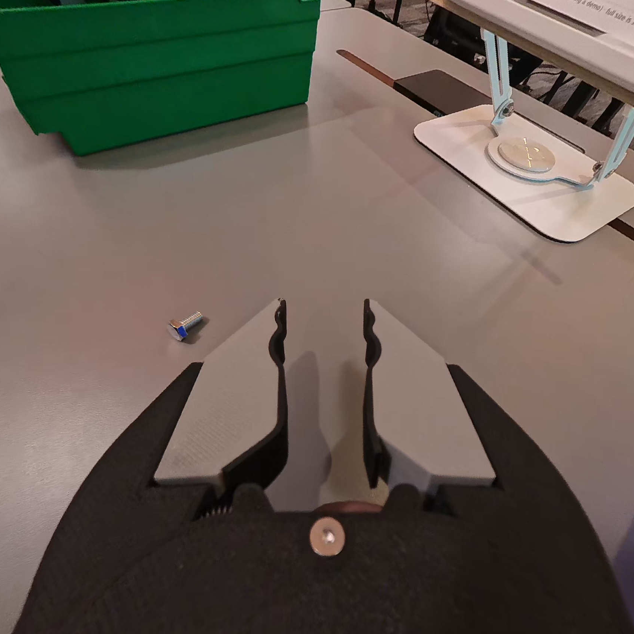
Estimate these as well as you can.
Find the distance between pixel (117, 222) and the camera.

26.2 centimeters

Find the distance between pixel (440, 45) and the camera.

210.5 centimeters

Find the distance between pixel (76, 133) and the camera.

28.2 centimeters

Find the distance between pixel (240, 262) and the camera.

24.6 centimeters

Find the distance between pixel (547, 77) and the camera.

233.2 centimeters

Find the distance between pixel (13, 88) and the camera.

23.9 centimeters

